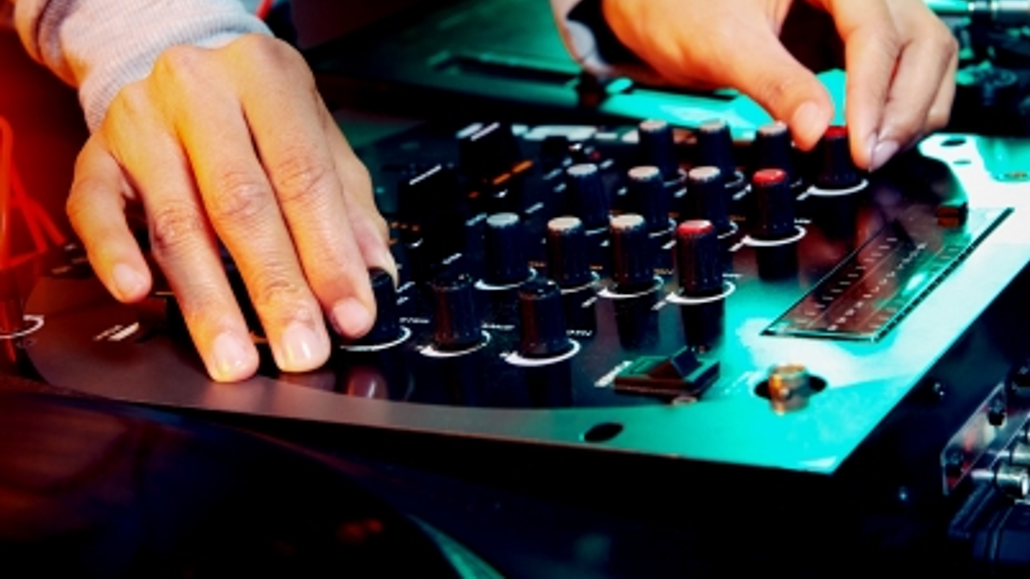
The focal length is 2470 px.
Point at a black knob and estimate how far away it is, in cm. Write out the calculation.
Pixel: (541, 321)
Edge pixels: (539, 280), (544, 357)
Size in the image = sqrt((544 - 539)^2 + (357 - 280)^2) = 77 px
Physical size ≈ 2.2 cm
Depth = focal length * physical size / size in the image = 2470 * 2.2 / 77 = 70.6 cm
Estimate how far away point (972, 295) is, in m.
0.708
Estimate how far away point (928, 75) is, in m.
0.862
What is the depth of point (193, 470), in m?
0.615
